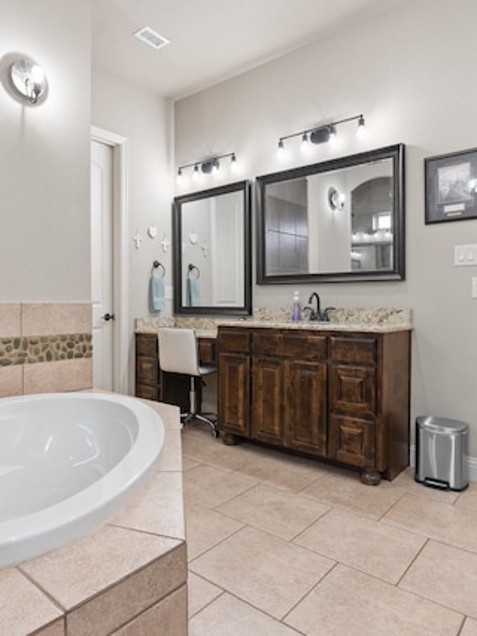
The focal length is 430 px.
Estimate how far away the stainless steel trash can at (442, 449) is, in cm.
223.0
